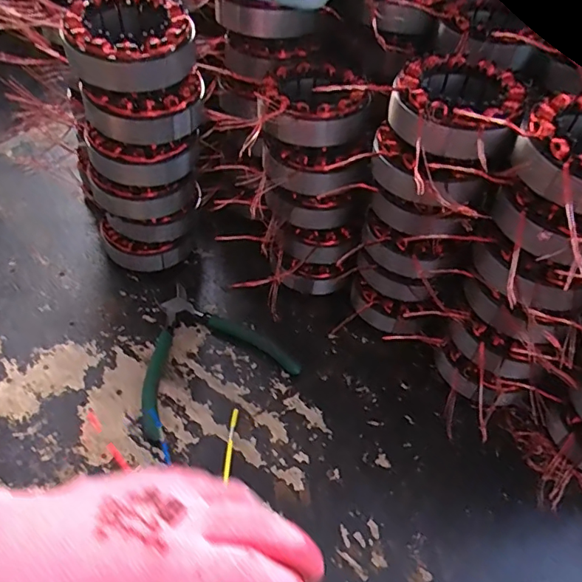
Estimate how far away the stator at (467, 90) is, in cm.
33.7
